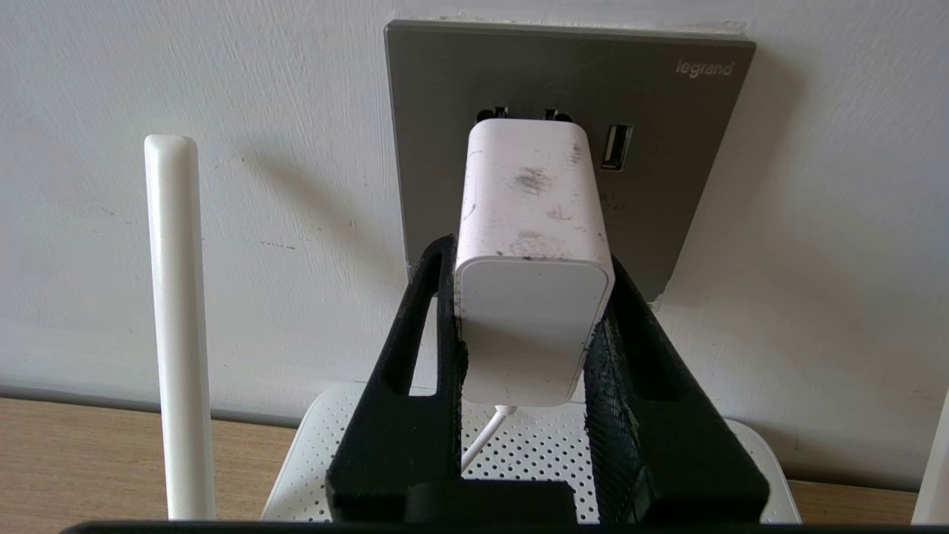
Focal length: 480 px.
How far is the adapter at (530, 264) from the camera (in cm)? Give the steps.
True size ~ 3.0 cm
Opposite edges: (453, 269), (610, 260)
Apparent size = sqrt((610 - 453)**2 + (269 - 260)**2) = 157 px
Distance = focal length * true size / apparent size = 480 * 3.0 / 157 = 9.2 cm
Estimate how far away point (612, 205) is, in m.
0.152
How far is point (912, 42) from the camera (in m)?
0.129
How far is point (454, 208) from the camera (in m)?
0.155
